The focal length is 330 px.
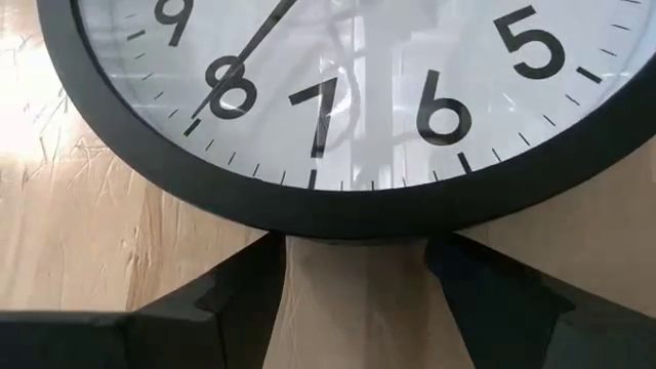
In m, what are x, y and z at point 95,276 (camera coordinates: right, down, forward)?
(-0.092, 0.035, 0.129)

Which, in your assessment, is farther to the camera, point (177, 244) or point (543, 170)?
point (177, 244)

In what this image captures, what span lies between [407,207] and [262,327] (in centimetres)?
4.7

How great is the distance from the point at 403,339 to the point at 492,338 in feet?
0.119

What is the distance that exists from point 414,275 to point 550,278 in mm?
45

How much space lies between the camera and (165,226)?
0.422 feet

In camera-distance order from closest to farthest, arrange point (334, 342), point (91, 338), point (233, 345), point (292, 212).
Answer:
point (91, 338) < point (233, 345) < point (292, 212) < point (334, 342)

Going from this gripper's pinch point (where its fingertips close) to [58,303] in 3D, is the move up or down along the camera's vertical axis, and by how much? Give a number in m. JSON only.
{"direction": "down", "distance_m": 0.027}

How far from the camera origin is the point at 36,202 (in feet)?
0.461

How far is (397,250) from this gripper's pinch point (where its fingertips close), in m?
0.014

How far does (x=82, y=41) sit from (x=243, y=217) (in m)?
0.088

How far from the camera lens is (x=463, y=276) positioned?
0.089 metres

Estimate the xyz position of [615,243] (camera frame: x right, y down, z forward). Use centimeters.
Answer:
(8.9, 1.8, 10.3)

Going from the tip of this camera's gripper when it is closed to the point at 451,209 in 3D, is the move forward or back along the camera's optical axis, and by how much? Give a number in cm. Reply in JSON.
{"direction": "back", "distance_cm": 2.8}

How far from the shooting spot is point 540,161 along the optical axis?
8.0 centimetres

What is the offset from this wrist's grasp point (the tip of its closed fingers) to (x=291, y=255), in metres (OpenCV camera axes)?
(-0.024, 0.006, 0.009)

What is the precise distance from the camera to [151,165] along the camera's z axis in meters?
0.097

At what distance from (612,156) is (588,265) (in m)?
0.042

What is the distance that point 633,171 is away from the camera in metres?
0.106

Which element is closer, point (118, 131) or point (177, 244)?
point (118, 131)

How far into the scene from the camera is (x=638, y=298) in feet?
0.326

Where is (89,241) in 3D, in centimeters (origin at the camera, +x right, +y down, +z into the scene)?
(-9.7, 2.2, 13.3)

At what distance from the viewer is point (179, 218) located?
12.8cm

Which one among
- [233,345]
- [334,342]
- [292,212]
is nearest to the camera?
[233,345]

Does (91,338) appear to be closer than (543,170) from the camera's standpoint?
Yes

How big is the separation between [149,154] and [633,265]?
151mm

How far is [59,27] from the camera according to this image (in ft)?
0.378
